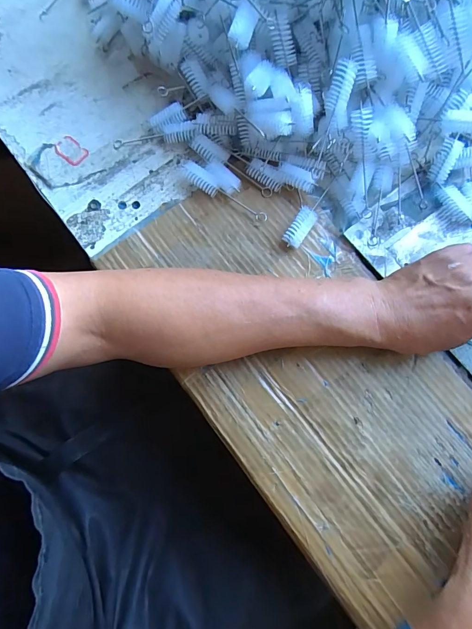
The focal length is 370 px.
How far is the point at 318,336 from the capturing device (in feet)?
1.03

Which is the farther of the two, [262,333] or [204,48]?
[204,48]

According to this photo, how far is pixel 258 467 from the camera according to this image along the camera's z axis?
0.34 m

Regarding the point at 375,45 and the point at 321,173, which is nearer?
the point at 375,45

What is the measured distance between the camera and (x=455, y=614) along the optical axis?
0.24 m

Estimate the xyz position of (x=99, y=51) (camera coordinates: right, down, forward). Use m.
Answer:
(-0.160, -0.312, 0.431)

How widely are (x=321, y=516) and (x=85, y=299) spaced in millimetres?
266

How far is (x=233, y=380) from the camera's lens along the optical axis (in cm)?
35.3

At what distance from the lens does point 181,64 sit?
37.4 cm

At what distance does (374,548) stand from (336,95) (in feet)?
1.29

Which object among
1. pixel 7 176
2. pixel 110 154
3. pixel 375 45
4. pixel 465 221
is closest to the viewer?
pixel 375 45

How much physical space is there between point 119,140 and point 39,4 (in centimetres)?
21.9

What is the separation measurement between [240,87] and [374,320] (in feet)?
0.83

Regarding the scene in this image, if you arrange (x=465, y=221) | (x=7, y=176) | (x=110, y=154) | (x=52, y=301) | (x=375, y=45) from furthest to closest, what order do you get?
(x=7, y=176)
(x=110, y=154)
(x=465, y=221)
(x=375, y=45)
(x=52, y=301)

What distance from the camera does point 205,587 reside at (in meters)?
0.41

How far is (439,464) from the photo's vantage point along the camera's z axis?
32.9cm

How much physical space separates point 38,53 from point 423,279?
497mm

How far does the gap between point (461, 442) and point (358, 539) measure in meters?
0.12

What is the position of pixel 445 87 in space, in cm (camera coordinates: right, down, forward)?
(19.8, -21.5, 32.9)

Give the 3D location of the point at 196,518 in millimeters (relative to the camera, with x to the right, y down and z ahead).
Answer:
(-45, 238, 453)

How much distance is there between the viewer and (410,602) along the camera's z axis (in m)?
0.31

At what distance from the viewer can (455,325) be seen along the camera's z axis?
0.947 feet

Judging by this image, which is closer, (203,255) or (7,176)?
(203,255)
